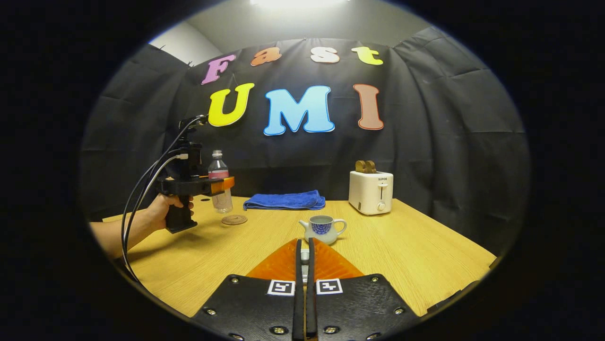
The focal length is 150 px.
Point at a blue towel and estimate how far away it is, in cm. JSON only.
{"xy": [307, 200], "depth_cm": 62.1}
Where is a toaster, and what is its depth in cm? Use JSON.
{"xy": [370, 186], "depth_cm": 46.6}
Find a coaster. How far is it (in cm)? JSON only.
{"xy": [236, 219], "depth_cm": 45.7}
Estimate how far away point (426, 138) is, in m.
0.57
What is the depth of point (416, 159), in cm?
62.0
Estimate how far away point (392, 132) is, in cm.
67.5
